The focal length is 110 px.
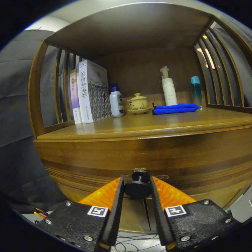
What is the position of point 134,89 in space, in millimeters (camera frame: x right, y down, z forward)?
(34, -186, 490)

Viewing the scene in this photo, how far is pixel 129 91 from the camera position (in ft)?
1.633

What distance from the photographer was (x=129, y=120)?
11.10 inches

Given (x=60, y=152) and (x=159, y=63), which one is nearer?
(x=60, y=152)

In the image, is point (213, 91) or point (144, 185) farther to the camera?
point (213, 91)

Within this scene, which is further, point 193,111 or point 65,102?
point 65,102

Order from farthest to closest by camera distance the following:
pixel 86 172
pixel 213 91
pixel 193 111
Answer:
1. pixel 213 91
2. pixel 193 111
3. pixel 86 172

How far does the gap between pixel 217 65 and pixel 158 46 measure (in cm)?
31.1

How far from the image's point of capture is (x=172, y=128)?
0.146 meters

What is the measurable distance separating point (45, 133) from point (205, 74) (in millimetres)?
624

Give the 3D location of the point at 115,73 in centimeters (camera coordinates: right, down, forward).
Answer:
(-5.4, -28.9, 49.2)

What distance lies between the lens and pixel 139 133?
160 millimetres

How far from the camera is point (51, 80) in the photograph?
67.1 cm

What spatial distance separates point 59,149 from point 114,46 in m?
0.514

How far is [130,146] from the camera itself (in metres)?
0.159

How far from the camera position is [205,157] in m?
0.127

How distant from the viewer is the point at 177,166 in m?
0.141

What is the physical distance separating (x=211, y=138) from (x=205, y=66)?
0.425m

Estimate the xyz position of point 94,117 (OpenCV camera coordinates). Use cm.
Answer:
(-10.1, -3.0, 35.6)

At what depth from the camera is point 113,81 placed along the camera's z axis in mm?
505

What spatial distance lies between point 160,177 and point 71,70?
1.580 ft

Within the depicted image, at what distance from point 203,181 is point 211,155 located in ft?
0.180

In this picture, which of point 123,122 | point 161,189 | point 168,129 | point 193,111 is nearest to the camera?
point 161,189
